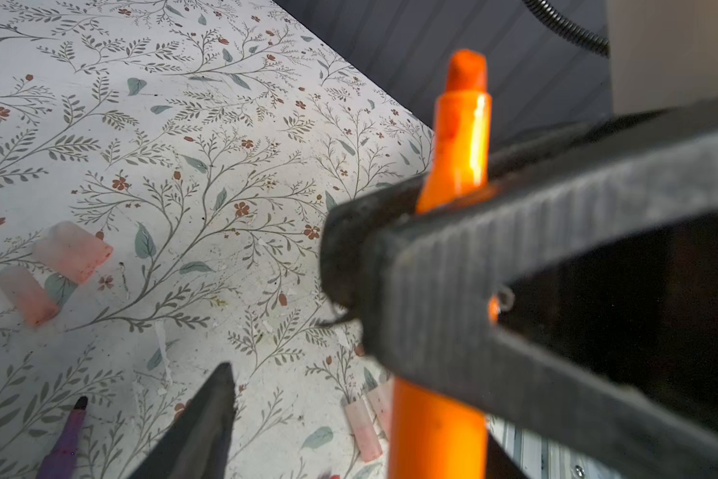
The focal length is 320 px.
Which arrow key, left or right, moves a cursor on this image from the purple pen near (60, 462) toward the orange pen near (437, 450)? Return JSON. -> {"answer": "right"}
If this photo were mirrored left-to-right, would the orange pen near (437, 450) appear on the left or right of the purple pen near (60, 462)? Return JSON. -> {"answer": "left"}
